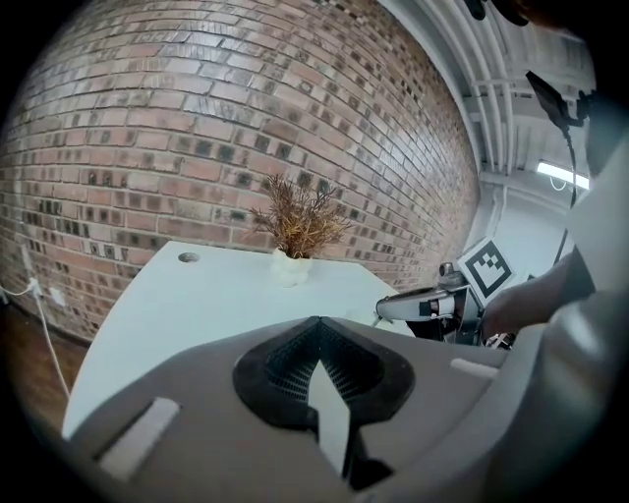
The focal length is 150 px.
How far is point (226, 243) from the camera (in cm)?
43.8
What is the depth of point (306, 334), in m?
0.08
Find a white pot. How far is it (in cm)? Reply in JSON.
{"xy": [289, 273], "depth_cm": 35.5}
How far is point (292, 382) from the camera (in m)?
0.07
